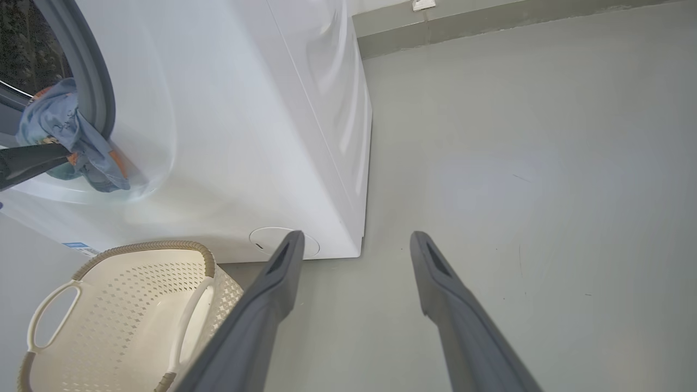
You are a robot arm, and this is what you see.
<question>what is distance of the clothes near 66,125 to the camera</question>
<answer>Somewhere near 255 millimeters.</answer>
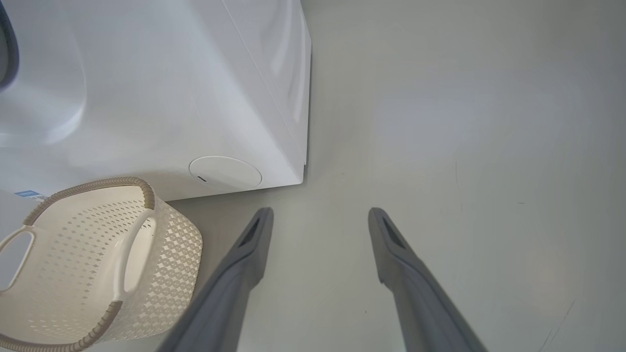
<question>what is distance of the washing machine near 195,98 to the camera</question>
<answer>Somewhere near 238 millimeters.</answer>
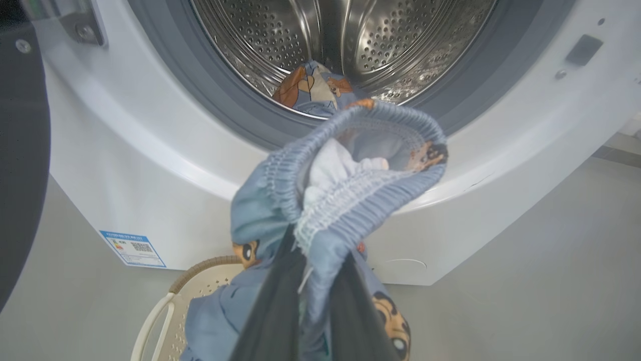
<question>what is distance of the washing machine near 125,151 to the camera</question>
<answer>Somewhere near 239 millimeters.</answer>
